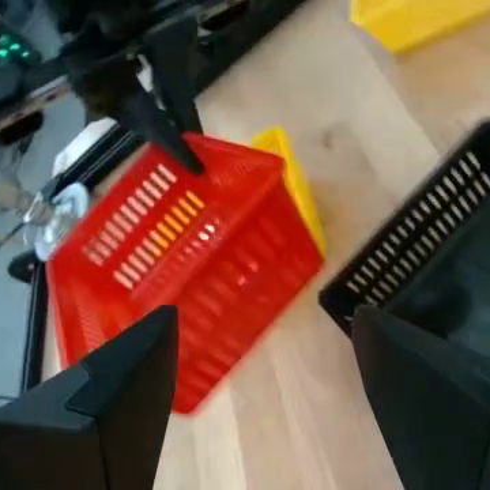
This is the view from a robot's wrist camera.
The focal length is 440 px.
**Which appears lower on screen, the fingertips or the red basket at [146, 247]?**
In the picture, the fingertips appear lower than the red basket at [146, 247].

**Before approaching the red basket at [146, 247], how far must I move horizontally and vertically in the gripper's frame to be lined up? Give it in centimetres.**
Aligning the claw with the red basket at [146, 247] in the gripper frame takes 6.8 centimetres to the left and 4.2 centimetres down.

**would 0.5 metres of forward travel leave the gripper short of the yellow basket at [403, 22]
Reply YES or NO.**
NO

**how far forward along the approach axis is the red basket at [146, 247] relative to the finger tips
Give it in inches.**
6.9 inches.

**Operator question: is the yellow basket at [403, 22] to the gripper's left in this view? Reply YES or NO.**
NO

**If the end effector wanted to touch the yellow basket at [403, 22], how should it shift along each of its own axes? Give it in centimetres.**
It's 13.2 centimetres to the right, 10.9 centimetres up and 31.6 centimetres forward in the gripper's frame.

